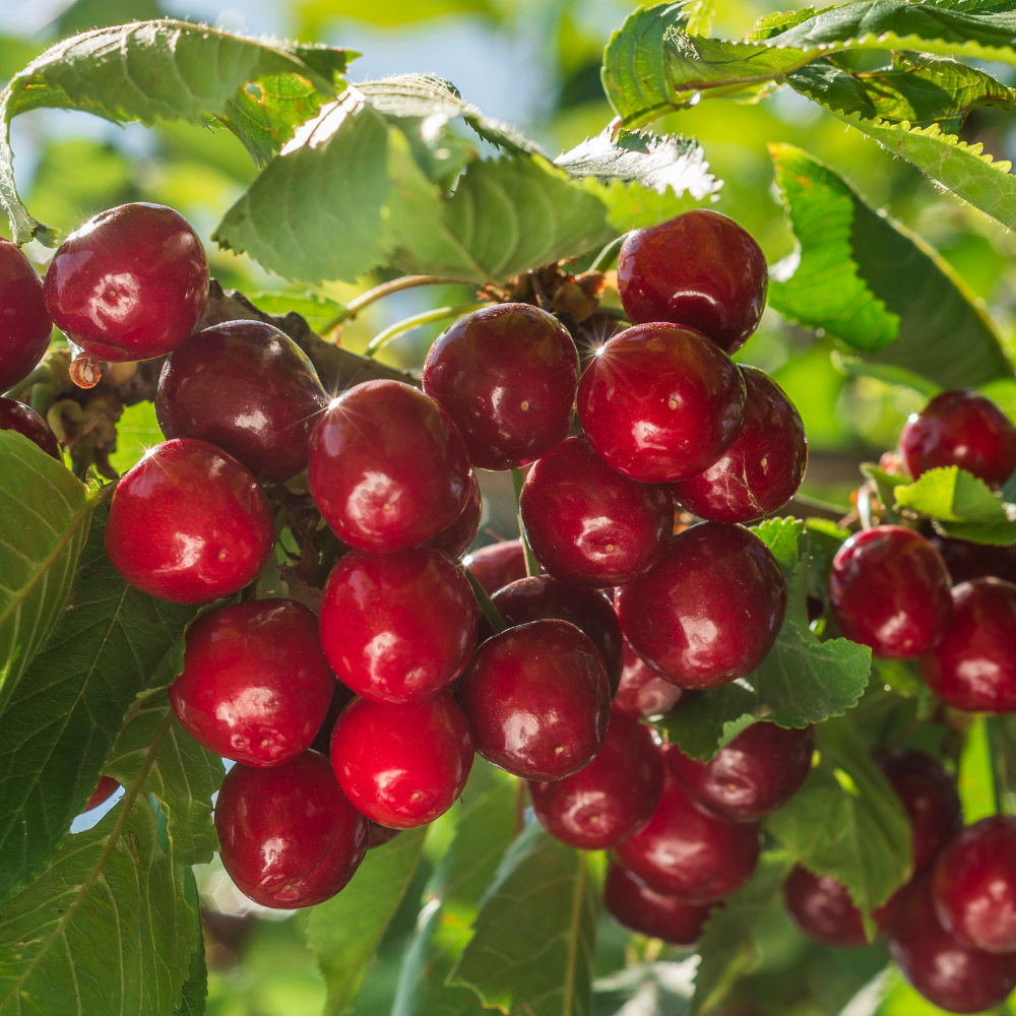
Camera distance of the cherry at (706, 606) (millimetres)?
213 mm
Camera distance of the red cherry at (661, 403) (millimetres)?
198 mm
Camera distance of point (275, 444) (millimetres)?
208 mm
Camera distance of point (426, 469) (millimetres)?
190 mm
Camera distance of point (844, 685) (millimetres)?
220 mm
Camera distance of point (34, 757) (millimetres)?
202 mm
